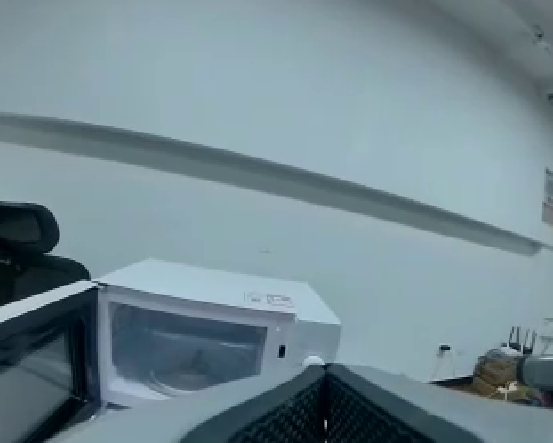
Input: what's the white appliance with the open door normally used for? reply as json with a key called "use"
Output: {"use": "heating up food"}
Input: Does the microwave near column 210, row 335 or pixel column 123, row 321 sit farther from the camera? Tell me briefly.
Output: The microwave near column 210, row 335 is the farther one.
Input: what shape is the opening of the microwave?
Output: it's roughly rectangular.
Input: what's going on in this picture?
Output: a white microwave stands with its door open near a plain pale wall, with dark gripper fingers at the bottom of the view and part of a black chair on the left.
